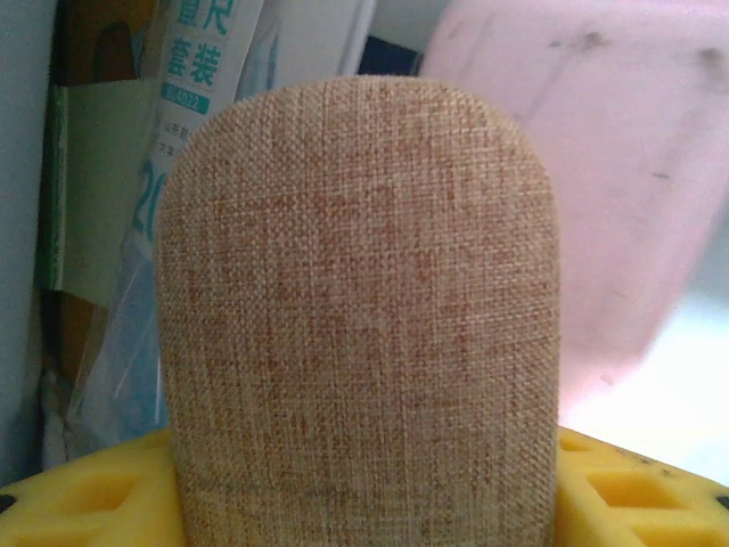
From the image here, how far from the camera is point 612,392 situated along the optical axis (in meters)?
0.118

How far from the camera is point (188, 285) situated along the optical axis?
59mm

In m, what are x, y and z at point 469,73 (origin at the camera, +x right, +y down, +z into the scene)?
(0.030, -0.058, 0.127)

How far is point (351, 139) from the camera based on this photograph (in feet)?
0.187

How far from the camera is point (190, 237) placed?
2.33 inches

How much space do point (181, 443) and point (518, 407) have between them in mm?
46

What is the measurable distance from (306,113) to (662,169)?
91mm

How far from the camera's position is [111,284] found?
178 mm

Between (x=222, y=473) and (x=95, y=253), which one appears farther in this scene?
(x=95, y=253)

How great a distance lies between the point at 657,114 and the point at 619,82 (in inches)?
0.48

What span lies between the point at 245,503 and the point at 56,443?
182 mm

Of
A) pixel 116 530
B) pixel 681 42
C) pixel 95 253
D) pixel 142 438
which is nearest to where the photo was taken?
pixel 116 530

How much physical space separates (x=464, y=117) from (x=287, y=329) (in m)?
0.035

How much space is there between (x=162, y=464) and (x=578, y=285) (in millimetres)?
103

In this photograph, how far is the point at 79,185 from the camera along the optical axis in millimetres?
191

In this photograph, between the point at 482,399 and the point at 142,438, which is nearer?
the point at 482,399

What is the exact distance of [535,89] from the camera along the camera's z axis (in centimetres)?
11.8

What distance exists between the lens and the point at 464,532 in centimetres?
5.9

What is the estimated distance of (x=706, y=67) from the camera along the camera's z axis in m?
0.100

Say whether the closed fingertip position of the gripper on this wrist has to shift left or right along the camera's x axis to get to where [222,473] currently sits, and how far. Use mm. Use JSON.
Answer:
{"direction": "left", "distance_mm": 20}

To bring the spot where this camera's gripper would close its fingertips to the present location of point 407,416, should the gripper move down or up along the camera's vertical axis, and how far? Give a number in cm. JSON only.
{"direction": "up", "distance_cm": 1.8}

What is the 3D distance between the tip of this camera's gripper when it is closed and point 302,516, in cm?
3.5

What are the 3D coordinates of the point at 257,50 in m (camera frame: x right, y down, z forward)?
(-0.030, -0.064, 0.126)

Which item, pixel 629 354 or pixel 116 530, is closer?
pixel 116 530

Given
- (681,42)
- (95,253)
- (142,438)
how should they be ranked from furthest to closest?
(95,253) → (681,42) → (142,438)

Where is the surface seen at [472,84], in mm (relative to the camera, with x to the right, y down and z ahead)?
(30, -55, 127)

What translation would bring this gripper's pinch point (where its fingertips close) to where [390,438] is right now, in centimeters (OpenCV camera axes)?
(0.3, -1.5, -3.5)
